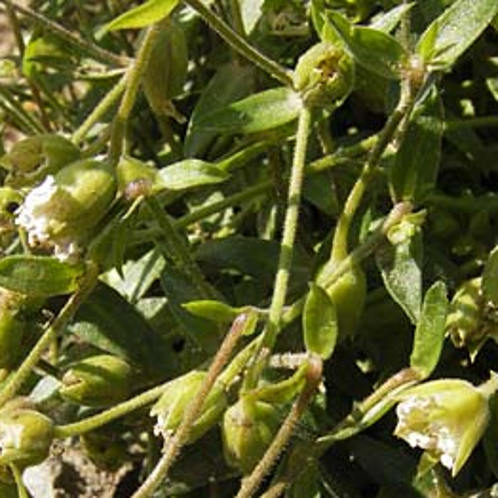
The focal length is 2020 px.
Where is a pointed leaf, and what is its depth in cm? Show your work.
Position in the image: (430, 329)
Opposite edges: (422, 377), (440, 282)
Span in the image = sqrt((440 - 422)^2 + (377 - 282)^2) = 97 px
Physical span ≈ 1.2 cm
Distance from the camera = focal length * physical span / span in the image = 2020 * 1.2 / 97 = 25.0 cm
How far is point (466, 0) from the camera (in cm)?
26.3
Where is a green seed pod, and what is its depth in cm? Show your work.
Position in the image: (69, 206)
Opposite edges: (31, 244), (111, 164)
Span in the image = sqrt((111 - 31)^2 + (244 - 164)^2) = 113 px
Physical span ≈ 1.4 cm
Distance from the camera = focal length * physical span / span in the image = 2020 * 1.4 / 113 = 25.0 cm
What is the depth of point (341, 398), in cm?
29.8
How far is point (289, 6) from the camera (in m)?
0.292
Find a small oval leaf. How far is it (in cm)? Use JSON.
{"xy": [320, 322], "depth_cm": 25.1}
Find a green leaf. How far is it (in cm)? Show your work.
Position in the image: (419, 153)
Opposite edges: (407, 198), (436, 92)
Span in the image = sqrt((436 - 407)^2 + (198 - 92)^2) = 110 px
Physical span ≈ 1.5 cm
Distance from the camera = focal length * physical span / span in the image = 2020 * 1.5 / 110 = 27.5 cm
